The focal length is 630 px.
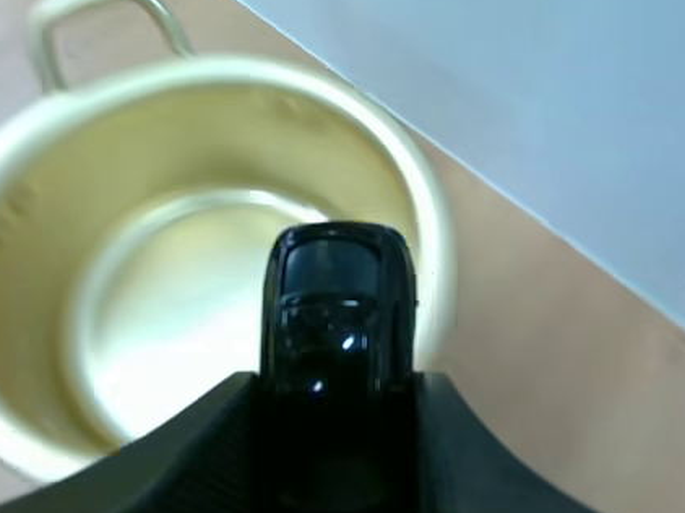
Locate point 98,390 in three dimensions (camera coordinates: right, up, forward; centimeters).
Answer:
(-9.1, -5.0, 25.0)

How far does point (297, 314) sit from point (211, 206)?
0.601 feet

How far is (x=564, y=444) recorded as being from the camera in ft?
0.806

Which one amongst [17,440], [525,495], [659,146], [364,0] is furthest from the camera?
[364,0]

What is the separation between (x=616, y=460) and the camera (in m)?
0.242

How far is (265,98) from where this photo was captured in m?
0.242

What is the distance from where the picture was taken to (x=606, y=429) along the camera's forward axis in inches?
9.78

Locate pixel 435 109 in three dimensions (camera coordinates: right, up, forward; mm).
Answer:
(46, 72, 303)

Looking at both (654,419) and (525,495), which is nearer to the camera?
(525,495)

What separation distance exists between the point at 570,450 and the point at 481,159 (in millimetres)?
140

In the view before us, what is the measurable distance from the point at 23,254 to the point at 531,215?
21.5cm

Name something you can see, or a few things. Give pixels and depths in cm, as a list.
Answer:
- small black toy car (336, 322): 11.4 cm

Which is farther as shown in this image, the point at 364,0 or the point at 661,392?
the point at 364,0

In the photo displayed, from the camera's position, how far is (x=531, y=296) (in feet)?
0.912

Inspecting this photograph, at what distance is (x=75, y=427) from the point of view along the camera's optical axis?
223mm

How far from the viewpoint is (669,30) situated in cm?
18.6

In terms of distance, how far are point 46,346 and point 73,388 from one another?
0.019 meters

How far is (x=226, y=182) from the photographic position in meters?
0.286
